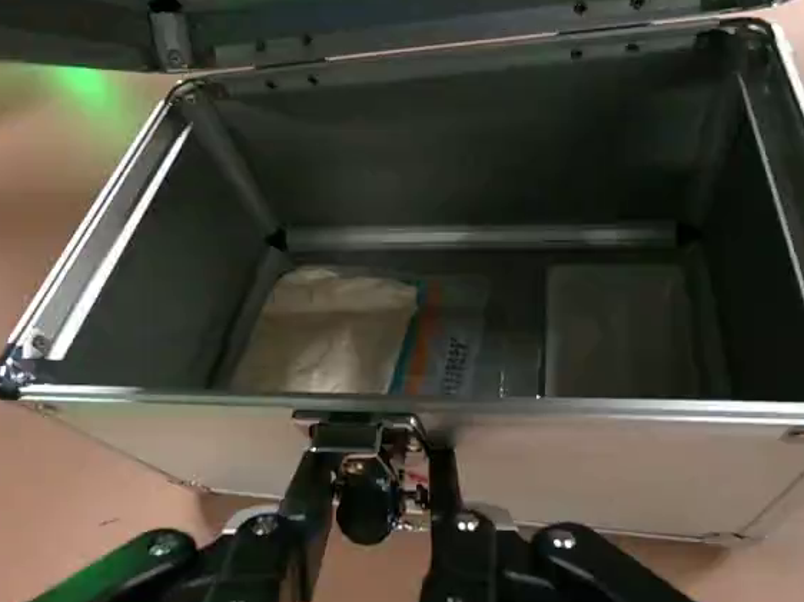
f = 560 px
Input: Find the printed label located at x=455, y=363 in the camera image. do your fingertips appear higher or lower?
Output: In the camera image, the fingertips appear lower than the printed label located at x=455, y=363.
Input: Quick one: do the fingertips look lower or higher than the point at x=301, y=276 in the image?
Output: In the image, the fingertips appear lower than the point at x=301, y=276.
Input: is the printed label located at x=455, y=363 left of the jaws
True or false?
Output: false
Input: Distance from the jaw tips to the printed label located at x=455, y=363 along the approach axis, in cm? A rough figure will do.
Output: 12 cm ahead.
